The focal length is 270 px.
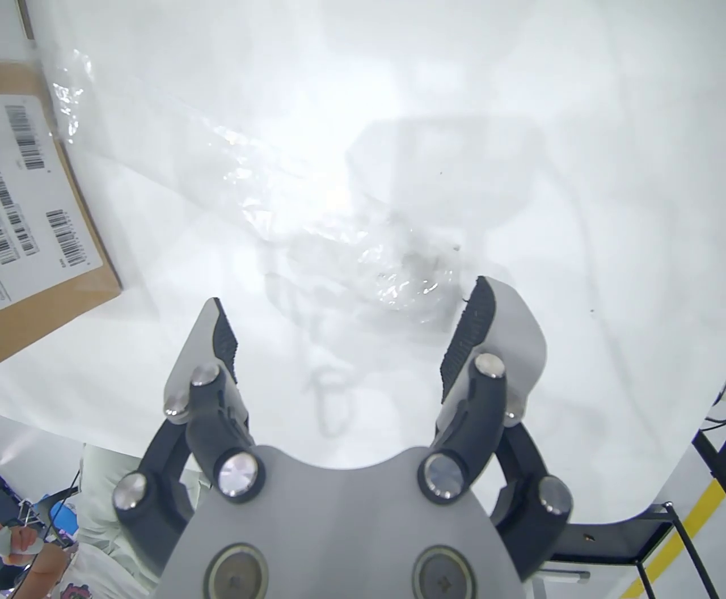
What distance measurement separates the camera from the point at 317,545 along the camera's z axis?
0.047 meters

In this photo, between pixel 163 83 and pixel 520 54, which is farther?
pixel 163 83

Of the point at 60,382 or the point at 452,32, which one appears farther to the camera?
the point at 60,382

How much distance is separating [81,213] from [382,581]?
21.4cm

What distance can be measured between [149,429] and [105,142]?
0.944 feet

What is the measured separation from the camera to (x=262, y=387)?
0.647 ft

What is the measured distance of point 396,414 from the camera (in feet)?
0.572

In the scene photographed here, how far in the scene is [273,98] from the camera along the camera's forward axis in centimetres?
10.9

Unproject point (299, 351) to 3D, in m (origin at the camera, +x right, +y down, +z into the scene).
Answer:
(-0.034, 0.040, 0.171)

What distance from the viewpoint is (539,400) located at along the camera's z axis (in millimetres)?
142

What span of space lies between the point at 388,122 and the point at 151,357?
246 mm

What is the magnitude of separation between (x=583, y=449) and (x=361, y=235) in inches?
7.21

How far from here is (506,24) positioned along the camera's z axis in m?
0.080

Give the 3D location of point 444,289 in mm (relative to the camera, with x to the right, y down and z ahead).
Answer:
(43, 0, 127)

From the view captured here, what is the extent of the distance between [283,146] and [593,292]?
0.487ft

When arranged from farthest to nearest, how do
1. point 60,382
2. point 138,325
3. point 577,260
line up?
1. point 60,382
2. point 138,325
3. point 577,260

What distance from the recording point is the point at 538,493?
0.203ft

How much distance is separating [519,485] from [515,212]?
93mm

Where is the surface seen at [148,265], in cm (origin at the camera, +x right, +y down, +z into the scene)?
(-13.3, -1.4, 17.1)

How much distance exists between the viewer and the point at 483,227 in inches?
4.35

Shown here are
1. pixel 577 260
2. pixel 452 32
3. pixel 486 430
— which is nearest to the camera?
pixel 486 430

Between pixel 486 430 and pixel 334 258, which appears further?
pixel 334 258

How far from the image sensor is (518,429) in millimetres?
76
